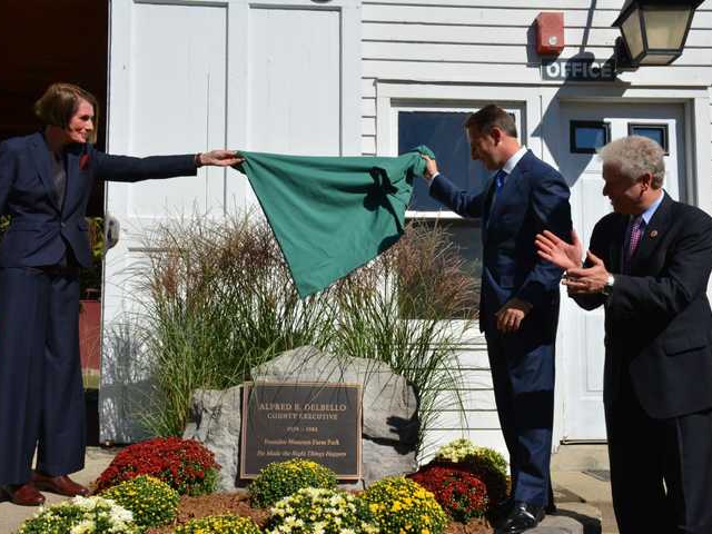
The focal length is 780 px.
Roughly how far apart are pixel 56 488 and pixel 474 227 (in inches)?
126

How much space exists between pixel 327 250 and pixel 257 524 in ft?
4.50

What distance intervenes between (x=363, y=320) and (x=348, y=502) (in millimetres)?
1192

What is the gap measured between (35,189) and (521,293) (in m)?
2.14

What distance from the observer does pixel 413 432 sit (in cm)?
379

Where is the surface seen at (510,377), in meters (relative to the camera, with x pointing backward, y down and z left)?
(-3.13, 0.44, -0.62)

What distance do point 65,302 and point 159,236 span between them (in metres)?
1.46

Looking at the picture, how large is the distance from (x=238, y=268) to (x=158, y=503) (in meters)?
1.41

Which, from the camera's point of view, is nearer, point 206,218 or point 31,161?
point 31,161

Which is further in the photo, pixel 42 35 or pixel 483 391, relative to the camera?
pixel 42 35

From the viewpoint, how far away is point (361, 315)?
399 centimetres

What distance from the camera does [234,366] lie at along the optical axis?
3.95 meters

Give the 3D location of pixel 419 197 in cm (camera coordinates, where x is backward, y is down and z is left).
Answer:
(-543, -48, -45)

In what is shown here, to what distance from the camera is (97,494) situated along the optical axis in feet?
11.0

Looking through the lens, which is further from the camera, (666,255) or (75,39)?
(75,39)

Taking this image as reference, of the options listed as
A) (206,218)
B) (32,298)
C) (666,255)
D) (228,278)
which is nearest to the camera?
(666,255)

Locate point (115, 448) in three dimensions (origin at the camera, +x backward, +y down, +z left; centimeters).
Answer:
(-483, 112, 148)

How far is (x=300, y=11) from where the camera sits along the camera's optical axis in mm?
5326

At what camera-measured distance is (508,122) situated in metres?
3.25

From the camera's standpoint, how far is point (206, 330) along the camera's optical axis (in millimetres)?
3957

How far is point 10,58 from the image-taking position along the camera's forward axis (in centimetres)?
825

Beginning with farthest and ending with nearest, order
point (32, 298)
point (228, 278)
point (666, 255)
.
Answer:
point (228, 278) → point (32, 298) → point (666, 255)

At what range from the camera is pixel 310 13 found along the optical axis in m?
5.32
